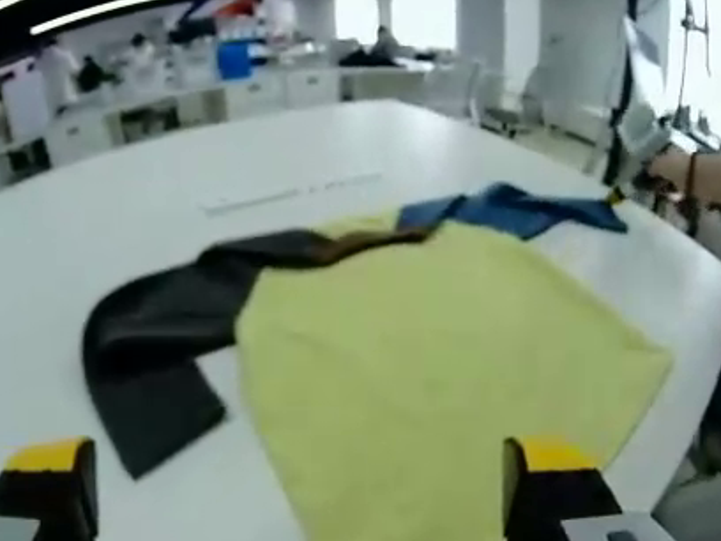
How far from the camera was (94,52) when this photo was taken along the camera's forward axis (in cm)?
425.4

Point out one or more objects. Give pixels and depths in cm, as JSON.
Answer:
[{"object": "black sleeve", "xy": [159, 347], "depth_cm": 27.0}, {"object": "blue sleeve", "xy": [511, 209], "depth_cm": 50.2}]

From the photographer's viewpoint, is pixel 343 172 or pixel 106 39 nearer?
pixel 343 172

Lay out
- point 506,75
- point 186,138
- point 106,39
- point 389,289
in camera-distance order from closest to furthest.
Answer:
point 389,289
point 186,138
point 506,75
point 106,39

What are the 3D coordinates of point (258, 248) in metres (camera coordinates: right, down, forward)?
(-0.104, -0.023, 0.378)

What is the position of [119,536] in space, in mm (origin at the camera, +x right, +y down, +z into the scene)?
(-137, 162, 149)

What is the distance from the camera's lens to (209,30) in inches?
186.77

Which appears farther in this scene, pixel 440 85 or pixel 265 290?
pixel 440 85

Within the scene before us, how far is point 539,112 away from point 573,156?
739 mm

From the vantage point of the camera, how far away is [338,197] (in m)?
0.534

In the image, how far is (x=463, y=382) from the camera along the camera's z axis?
270mm

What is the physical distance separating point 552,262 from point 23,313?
0.623m

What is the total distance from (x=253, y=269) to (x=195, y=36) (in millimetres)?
6192

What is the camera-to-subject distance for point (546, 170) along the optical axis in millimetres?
696

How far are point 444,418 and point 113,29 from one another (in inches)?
273.40

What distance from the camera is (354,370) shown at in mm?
278

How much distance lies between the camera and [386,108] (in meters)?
1.099

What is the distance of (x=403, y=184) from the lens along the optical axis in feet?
1.899
